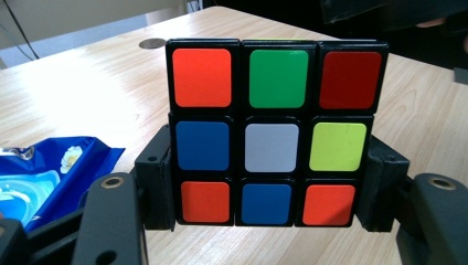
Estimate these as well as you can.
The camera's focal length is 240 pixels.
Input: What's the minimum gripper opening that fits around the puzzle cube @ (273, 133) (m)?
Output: Looks like 0.061m.
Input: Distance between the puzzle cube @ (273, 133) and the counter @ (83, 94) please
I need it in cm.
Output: Straight line: 32.1cm.
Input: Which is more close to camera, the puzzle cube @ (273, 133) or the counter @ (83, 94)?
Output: Looks like the puzzle cube.
